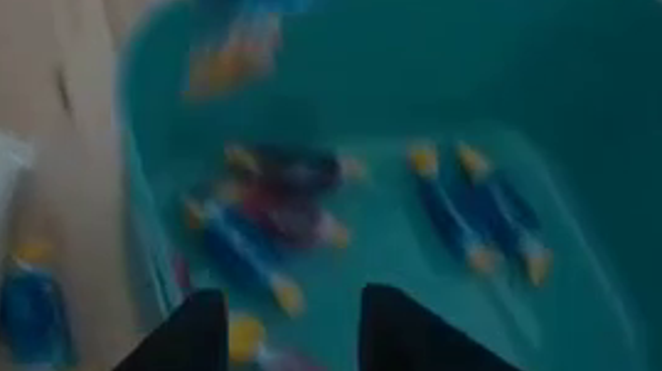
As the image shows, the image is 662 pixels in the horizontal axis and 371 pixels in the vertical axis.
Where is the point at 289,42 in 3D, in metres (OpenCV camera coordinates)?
(-0.014, -0.044, 0.251)

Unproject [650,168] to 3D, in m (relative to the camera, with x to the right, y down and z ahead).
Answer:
(0.111, -0.006, 0.306)

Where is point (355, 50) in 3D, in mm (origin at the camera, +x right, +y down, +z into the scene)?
(7, -45, 270)

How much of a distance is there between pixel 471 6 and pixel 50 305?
0.167 m

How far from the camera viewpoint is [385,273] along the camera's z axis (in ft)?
0.939

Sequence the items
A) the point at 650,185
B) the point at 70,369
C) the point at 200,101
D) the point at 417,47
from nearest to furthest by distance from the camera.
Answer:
the point at 70,369, the point at 200,101, the point at 417,47, the point at 650,185

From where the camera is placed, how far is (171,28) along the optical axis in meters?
0.216

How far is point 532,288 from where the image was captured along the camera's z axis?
0.306 m

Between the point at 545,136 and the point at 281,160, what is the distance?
11.2 centimetres

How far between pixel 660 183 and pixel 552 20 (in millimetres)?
69

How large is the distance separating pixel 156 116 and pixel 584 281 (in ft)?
0.569

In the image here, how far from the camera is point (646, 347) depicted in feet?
0.995

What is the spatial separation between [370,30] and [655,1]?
9.9cm

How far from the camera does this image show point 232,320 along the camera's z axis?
249mm

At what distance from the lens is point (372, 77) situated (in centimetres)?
28.6

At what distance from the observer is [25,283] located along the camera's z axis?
228mm

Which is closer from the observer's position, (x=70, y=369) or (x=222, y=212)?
(x=70, y=369)

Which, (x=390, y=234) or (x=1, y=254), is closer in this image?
(x=1, y=254)

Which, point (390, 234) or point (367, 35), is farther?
point (390, 234)

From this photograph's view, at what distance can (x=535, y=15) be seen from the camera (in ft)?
0.962

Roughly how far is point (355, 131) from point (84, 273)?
0.380 ft

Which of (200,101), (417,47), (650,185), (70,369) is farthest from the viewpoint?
(650,185)

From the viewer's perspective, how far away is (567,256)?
0.319 m
